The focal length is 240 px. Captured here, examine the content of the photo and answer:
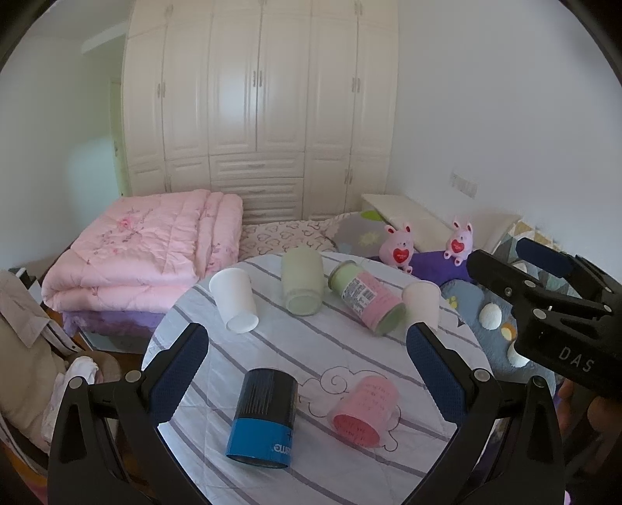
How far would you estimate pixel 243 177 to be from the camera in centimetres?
185.2

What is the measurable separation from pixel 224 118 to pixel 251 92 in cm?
29.6

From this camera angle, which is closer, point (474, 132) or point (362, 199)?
point (474, 132)

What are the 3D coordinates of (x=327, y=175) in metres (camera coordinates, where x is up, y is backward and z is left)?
(0.690, -1.972, -0.186)

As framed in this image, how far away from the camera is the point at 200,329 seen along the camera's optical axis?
3.90 inches

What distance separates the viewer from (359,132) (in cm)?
180.5

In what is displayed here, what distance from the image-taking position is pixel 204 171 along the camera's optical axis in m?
1.751

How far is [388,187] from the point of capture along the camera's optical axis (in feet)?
6.752

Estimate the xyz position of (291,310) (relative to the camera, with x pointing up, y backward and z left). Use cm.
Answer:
(-8.8, -37.8, 2.3)

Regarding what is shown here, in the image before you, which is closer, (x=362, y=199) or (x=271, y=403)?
(x=271, y=403)

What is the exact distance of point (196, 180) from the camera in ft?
5.824

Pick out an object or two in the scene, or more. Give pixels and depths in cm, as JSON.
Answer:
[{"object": "black-blue cup", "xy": [264, 419], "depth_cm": 18.6}]

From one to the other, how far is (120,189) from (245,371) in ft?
11.033

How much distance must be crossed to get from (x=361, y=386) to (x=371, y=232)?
3.617 feet

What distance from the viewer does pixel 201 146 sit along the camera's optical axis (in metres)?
1.647

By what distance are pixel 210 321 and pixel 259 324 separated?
0.082 m

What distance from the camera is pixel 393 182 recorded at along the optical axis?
195.5 centimetres

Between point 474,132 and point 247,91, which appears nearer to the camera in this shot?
point 474,132
